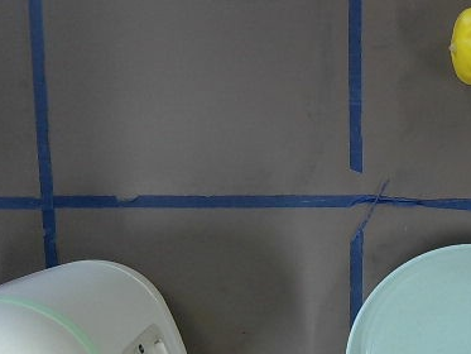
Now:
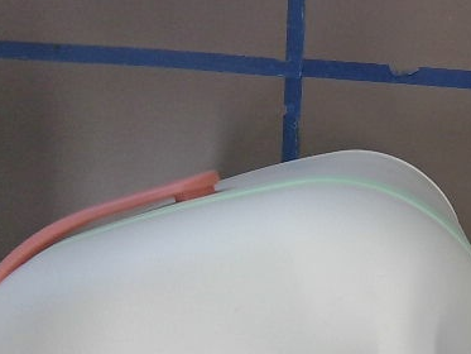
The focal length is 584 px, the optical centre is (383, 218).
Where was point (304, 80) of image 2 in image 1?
[56, 210]
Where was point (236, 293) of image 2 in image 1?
out of view
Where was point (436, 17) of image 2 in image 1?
[144, 161]
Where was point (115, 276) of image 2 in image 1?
out of view
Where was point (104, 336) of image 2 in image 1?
out of view
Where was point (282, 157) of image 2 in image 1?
[45, 266]
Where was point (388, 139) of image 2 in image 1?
[122, 247]
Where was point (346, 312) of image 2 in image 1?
out of view
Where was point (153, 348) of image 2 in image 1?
out of view
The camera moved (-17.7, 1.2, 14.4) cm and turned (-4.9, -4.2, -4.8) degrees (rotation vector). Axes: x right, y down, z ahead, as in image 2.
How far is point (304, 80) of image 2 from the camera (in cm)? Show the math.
In image 1: (56, 210)
Lens distortion: small
With the camera's turn undone = (56, 210) rotated by (4.9, 4.2, 4.8) degrees = (112, 136)
Parallax in x = 112 - 304 = -192 px
Pixels from centre = 112 - 383 = -271 px
Depth = (focal length * move right - pixels from centre * move ahead) / parallax = (584 * (-17.7) - (-271) * 14.4) / (-192) = (-10336.8 - (-3902.4)) / (-192) = -6434.4 / (-192) = 33.5 cm
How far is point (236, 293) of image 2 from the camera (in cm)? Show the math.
In image 1: out of view, so can't triangulate
Estimated depth ≈ 17.0 cm
